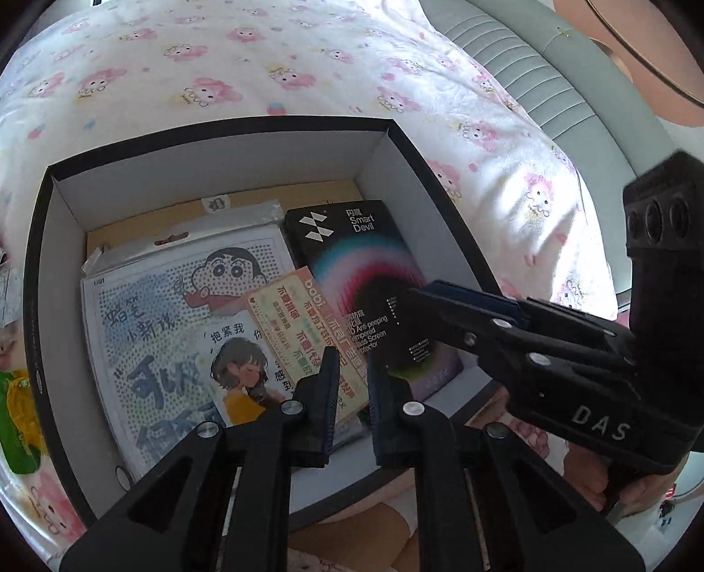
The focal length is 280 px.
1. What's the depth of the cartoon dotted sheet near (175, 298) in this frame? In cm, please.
approximately 15.4 cm
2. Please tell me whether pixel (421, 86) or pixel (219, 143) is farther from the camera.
pixel (421, 86)
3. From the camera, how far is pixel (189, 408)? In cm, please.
approximately 13.4 cm
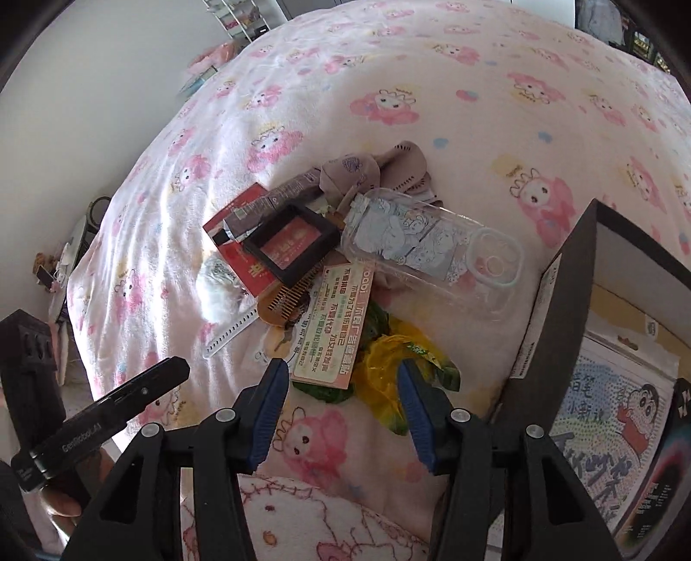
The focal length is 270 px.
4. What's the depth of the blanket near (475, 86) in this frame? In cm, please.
approximately 24.3 cm
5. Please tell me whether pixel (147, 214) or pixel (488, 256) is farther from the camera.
pixel (147, 214)
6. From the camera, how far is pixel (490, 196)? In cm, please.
approximately 20.5 cm
